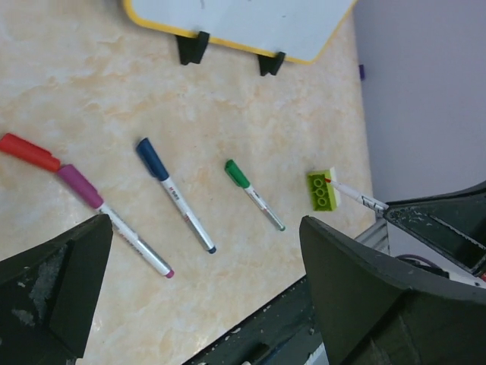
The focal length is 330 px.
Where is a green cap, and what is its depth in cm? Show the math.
Pixel: (231, 169)
Edge pixels: (226, 162), (246, 188)
Apparent size = √((246 - 226)² + (188 - 162)²) = 33 px
Actual size ≈ 4.1 cm
Depth = focal length · actual size / apparent size = 330 · 4.1 / 33 = 41.0 cm
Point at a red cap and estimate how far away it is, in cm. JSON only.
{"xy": [13, 144], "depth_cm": 21.4}
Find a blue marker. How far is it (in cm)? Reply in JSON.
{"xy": [144, 148], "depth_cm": 29.2}
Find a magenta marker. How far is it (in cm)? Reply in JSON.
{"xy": [68, 172], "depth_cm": 24.1}
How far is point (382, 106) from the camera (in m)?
0.776
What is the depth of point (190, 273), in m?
0.336
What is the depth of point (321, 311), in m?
0.118
